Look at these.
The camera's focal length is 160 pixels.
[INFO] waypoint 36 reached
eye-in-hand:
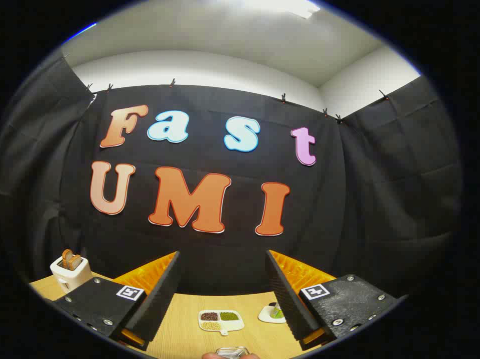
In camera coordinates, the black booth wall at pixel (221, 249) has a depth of 0.713 m.
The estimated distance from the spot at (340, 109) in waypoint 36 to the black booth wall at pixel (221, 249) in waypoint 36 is 2.037 m.
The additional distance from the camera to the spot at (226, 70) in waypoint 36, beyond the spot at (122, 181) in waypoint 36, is 0.743 m.
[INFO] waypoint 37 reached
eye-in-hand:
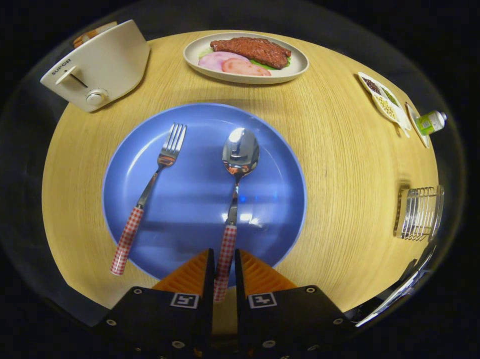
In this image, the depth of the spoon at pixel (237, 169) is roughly 0.161 m.
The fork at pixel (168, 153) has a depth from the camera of 0.162 m.
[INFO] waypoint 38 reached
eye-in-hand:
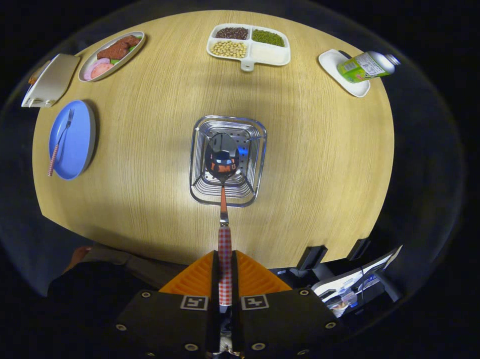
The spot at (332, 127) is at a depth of 0.254 m.
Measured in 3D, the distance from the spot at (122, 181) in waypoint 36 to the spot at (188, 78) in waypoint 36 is 1.351 m.
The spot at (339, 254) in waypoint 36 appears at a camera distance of 0.777 m.
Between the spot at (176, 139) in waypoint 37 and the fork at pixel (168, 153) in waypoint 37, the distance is 0.020 m.
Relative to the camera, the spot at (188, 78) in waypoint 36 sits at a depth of 1.308 m.
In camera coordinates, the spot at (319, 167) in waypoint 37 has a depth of 0.182 m.
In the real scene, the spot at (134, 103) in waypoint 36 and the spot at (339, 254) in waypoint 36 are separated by 1.692 m, point to point.
